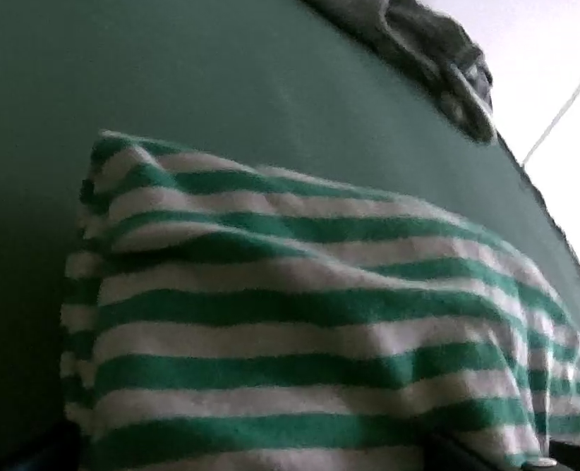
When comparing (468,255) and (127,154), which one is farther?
(468,255)

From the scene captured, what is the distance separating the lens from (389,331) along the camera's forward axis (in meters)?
0.149

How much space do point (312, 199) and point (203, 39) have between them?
27.1 centimetres

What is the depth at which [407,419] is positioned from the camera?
14.0cm

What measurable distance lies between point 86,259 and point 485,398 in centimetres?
12.6

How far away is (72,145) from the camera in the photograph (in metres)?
0.243

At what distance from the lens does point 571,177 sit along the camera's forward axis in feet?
3.926

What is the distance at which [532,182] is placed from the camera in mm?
599

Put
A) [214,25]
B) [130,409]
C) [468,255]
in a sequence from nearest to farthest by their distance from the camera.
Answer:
[130,409]
[468,255]
[214,25]

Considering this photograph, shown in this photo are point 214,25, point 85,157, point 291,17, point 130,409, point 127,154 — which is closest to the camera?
point 130,409

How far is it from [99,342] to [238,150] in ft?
0.671

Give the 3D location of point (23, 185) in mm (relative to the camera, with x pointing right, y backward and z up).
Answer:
(-116, -211, 25)

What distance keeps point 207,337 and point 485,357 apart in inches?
3.48

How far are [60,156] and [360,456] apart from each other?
0.192 meters

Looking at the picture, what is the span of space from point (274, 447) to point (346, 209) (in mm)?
87

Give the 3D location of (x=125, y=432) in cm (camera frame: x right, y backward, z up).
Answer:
(-3.7, -10.9, -4.4)

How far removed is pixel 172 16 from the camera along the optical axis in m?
0.393

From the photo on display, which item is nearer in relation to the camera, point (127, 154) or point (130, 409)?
point (130, 409)

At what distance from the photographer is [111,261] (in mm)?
141

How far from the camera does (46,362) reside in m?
0.166

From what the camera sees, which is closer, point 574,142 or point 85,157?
point 85,157

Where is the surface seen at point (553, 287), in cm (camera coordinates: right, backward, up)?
(24.7, -44.9, -4.1)

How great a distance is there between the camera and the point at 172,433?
111 mm
